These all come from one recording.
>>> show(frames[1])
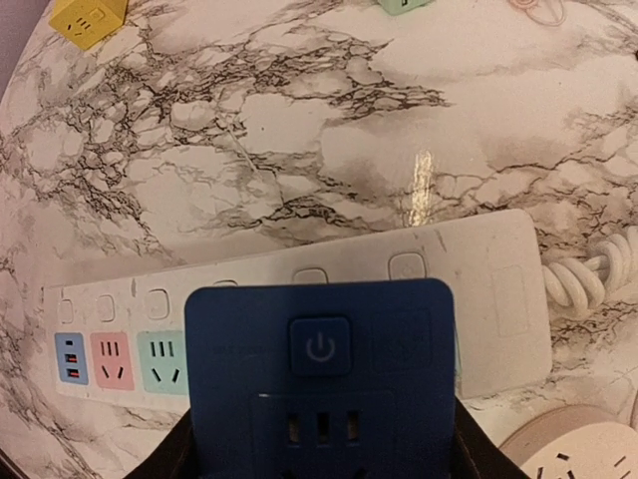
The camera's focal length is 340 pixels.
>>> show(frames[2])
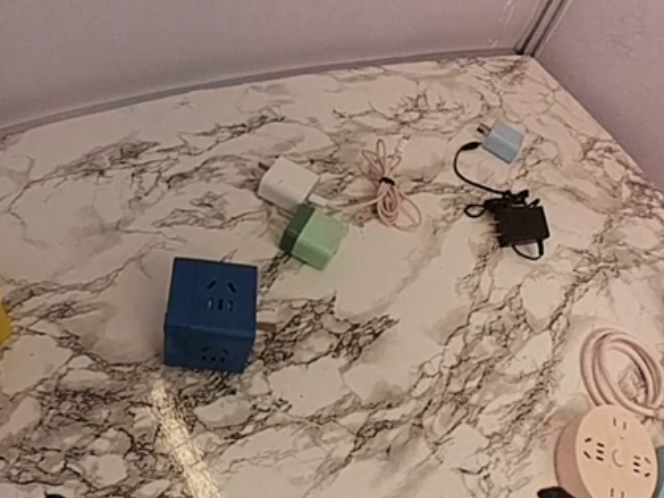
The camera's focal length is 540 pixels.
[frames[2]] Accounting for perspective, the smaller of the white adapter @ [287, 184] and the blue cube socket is the white adapter.
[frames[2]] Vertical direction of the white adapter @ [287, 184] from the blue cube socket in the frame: up
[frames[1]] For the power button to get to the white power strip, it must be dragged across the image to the right.
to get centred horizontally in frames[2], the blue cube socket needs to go right.
